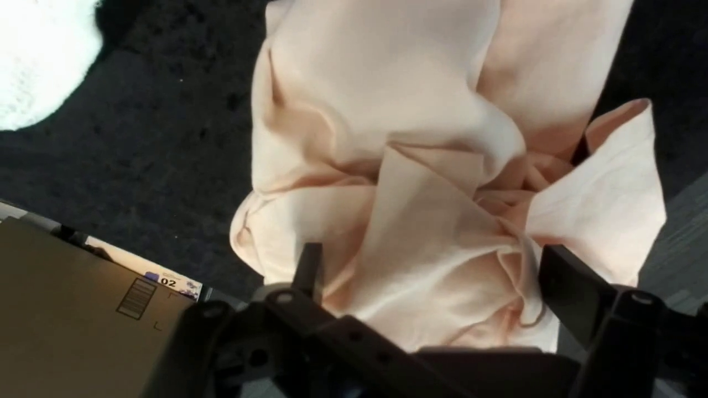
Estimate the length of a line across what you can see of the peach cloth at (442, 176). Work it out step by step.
True size ≈ 18.8 cm
Opposite edges: (251, 176), (657, 176)
Size in pixels = 657 - 251 = 406 px
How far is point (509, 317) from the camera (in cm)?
16.8
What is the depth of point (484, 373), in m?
0.088
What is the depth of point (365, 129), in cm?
16.1
